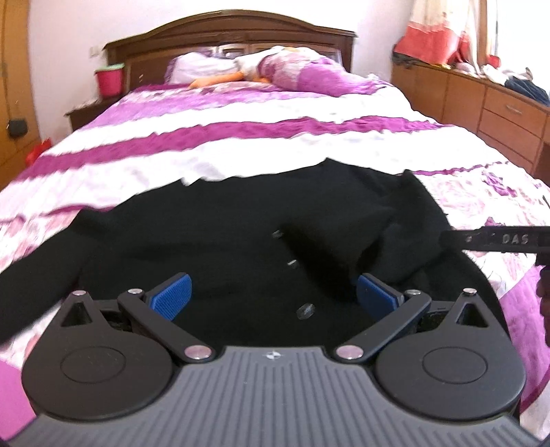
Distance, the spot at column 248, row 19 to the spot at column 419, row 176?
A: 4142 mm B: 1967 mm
B: 1967 mm
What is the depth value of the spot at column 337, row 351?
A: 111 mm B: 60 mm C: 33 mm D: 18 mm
B: 60 mm
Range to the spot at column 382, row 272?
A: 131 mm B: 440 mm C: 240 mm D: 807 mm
C: 240 mm
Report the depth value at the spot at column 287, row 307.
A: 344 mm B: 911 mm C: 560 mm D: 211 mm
D: 211 mm
